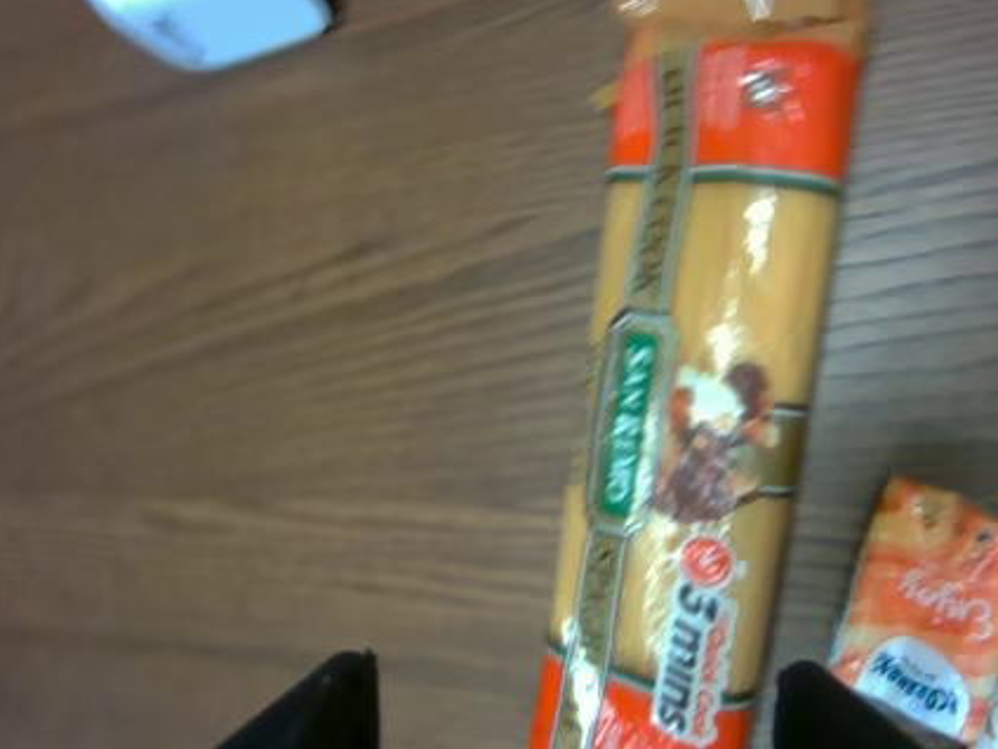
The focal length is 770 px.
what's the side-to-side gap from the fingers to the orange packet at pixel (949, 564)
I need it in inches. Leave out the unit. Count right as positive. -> +4.7
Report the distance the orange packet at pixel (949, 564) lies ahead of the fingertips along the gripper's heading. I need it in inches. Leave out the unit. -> 5.2
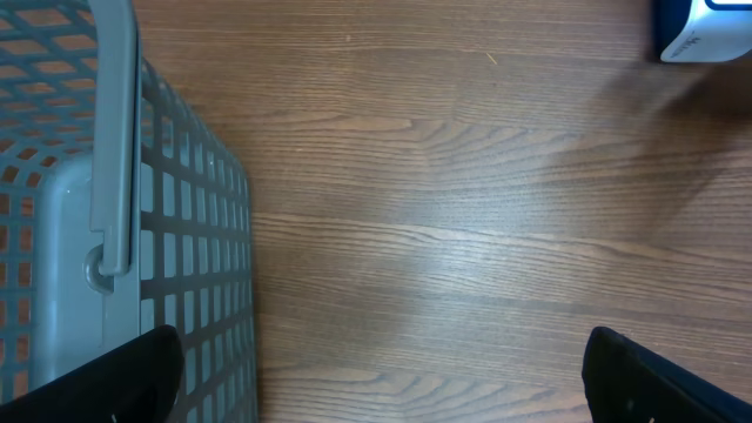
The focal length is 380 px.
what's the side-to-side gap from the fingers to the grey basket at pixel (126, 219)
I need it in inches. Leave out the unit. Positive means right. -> -4.3
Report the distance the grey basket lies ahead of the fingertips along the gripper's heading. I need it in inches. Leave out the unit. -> 3.0
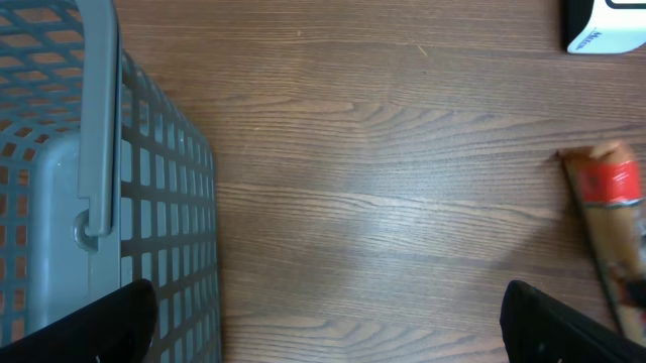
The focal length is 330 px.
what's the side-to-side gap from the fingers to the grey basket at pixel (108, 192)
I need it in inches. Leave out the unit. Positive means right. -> -4.3
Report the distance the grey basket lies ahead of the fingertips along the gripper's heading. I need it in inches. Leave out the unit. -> 3.0
